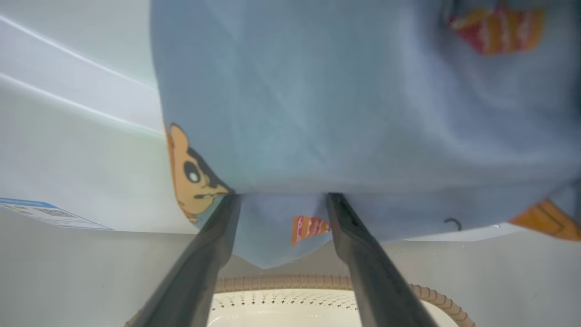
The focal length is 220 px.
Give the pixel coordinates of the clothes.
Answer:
(354, 99)

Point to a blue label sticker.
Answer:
[45, 211]

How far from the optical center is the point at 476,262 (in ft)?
1.147

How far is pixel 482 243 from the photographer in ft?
1.206

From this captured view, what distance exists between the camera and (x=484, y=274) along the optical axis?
1.121ft

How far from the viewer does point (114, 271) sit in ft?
0.943

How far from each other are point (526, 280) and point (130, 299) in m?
0.615

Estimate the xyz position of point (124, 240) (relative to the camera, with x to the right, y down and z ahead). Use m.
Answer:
(-0.238, 0.119, 0.306)

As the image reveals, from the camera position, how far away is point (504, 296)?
327mm

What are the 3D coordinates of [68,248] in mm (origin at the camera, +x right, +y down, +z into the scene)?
(-314, 130, 293)

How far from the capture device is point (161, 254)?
303mm

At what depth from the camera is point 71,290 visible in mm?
270

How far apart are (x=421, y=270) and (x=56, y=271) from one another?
52.9cm

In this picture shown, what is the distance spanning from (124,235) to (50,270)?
0.105 metres

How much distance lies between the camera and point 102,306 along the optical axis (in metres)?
0.266
